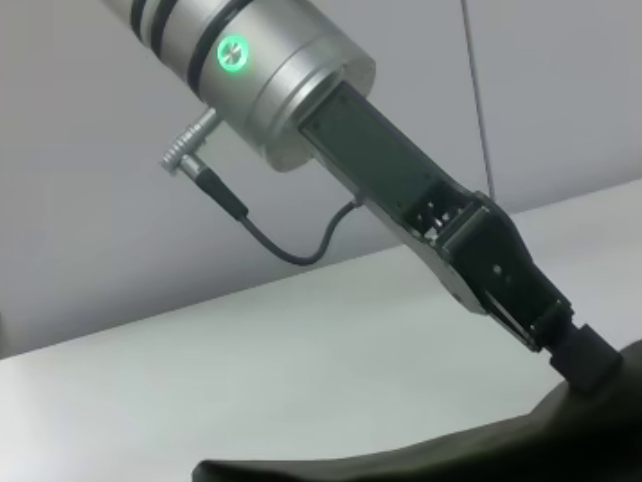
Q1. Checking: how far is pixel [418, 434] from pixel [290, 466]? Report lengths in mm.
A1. Around 71mm, point to point.

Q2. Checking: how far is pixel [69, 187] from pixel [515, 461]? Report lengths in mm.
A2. Around 451mm, point to point.

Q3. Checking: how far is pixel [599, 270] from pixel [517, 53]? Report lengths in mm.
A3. Around 227mm, point to point.

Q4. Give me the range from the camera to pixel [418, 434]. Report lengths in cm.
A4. Roughly 55.3cm.

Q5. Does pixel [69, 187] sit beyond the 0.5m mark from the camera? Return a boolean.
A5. True

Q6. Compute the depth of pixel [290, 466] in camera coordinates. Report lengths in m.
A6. It's roughly 0.525m from the lens.

